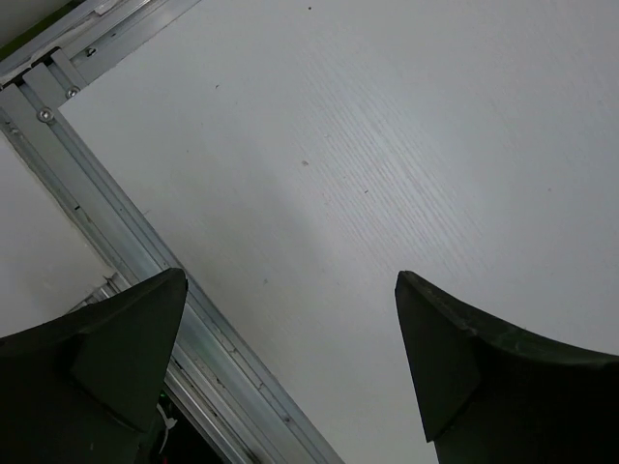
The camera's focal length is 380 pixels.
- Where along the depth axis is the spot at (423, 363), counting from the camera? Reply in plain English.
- It's 4.5 inches away.
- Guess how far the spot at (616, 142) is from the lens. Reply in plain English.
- About 13.2 inches from the camera.
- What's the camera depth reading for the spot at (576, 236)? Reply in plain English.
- Estimated at 13.3 inches.
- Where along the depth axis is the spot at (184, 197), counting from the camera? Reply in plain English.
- It's 12.3 inches away.
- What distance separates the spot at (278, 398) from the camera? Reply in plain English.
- It's 13.1 inches away.
